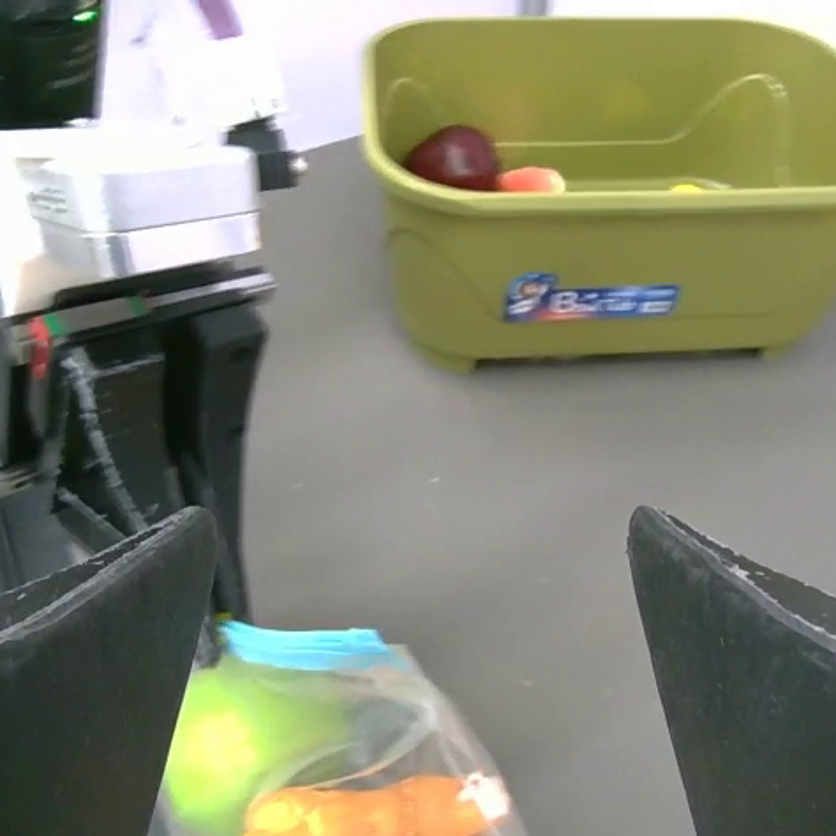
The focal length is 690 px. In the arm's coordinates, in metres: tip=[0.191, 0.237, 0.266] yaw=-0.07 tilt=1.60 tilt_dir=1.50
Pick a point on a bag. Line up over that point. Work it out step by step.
Bag: pixel (272, 759)
Where the gripper would land: (409, 813)
Error right in the image ≈ -0.053 m
Error up in the image ≈ -0.004 m
Image right, in the arm's axes = (cos(yaw), sin(yaw)) = (cos(-0.07), sin(-0.07)) = (0.998, -0.070)
Image up, in the arm's axes = (-sin(yaw), cos(yaw)) = (0.070, 0.998)
Move = error right * image right + error up * image up = -0.053 * (0.998, -0.070) + (-0.004) * (0.070, 0.998) = (-0.053, 0.000) m
Goal = tip + move = (0.191, 0.237) + (-0.053, 0.000) = (0.138, 0.237) m
Length of the move = sqrt((-0.053)^2 + 0.000^2) = 0.053 m
Lined up before moving (within 0.02 m)? 0.053 >= 0.02, so no
